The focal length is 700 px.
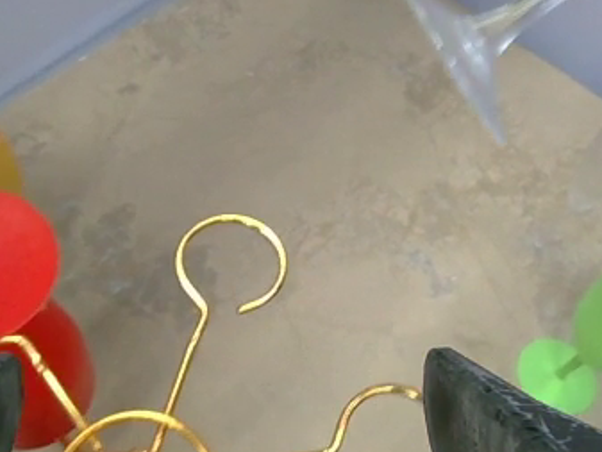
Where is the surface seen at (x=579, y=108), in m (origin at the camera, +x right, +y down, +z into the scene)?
(0.327, -0.138, 0.841)

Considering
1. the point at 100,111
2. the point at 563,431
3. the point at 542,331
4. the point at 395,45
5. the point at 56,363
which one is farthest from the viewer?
the point at 395,45

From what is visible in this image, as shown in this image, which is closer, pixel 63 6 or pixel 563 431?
pixel 563 431

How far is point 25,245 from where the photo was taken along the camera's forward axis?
11.74 inches

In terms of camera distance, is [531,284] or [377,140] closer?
[531,284]

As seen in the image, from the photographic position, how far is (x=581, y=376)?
64.7 centimetres

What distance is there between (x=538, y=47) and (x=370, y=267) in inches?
16.36

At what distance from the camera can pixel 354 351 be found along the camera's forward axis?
2.069 ft

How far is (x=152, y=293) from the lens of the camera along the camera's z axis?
0.63 meters

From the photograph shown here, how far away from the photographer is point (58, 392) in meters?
0.28

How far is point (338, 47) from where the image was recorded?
833 mm

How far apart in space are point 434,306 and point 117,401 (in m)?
0.31

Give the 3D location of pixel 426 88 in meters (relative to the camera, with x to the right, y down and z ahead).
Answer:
(0.143, -0.158, 0.819)

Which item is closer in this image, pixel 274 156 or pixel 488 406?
pixel 488 406

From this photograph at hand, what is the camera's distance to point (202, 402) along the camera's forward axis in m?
0.58

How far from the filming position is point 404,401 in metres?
0.62

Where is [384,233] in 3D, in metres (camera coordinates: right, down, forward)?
(0.083, 0.008, 0.703)

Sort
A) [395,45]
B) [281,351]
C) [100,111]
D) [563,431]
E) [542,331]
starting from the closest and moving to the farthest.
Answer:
[563,431]
[281,351]
[542,331]
[100,111]
[395,45]

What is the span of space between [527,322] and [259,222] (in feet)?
0.90

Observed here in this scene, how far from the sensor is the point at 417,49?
85.2 cm

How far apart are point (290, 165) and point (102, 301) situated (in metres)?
0.24

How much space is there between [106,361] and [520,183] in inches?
18.53

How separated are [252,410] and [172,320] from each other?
4.24 inches
